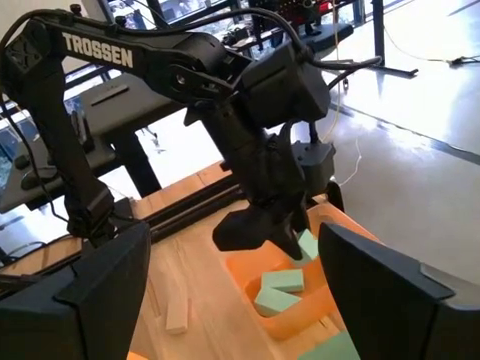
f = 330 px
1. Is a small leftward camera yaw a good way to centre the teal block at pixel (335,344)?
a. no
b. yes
a.
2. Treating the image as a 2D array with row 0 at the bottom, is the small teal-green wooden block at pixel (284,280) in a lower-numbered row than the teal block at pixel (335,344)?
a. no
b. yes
a.
